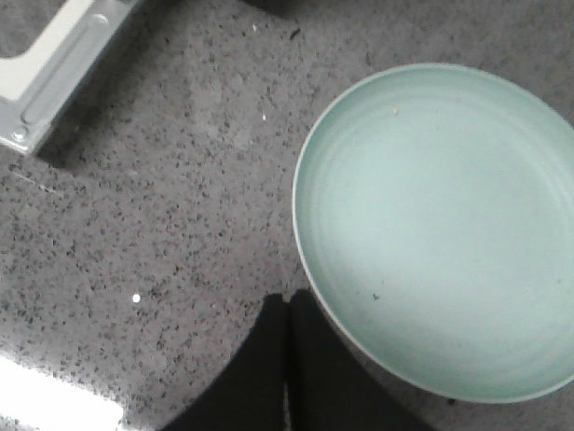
Operator: Which sits in front relative to the camera, the spot at (201,267) or the spot at (475,51)?
Robot: the spot at (201,267)
Operator: Which sits in front relative to the camera, the spot at (159,408) or the spot at (543,327)?
Robot: the spot at (159,408)
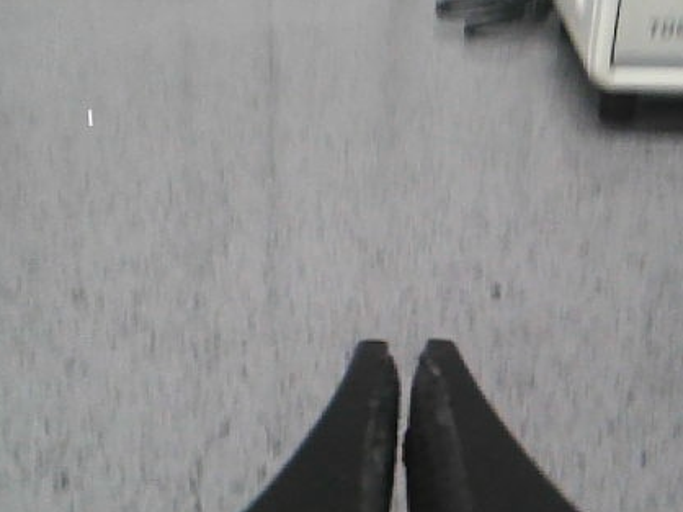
Operator: Which sits in front relative to the camera, the spot at (378,159) or the spot at (463,306)?
Robot: the spot at (463,306)
Operator: Which sits in front relative to the camera, the spot at (352,172) or the spot at (128,280)?
Robot: the spot at (128,280)
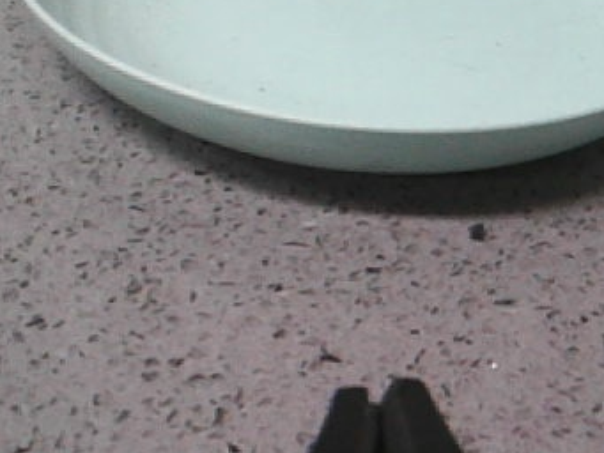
Operator: Which sits in front relative to the camera, the spot at (66,209) or the spot at (567,20)?
Robot: the spot at (66,209)
Operator: Which sits in front relative to the camera, the spot at (130,154) or the spot at (147,406)?
Robot: the spot at (147,406)
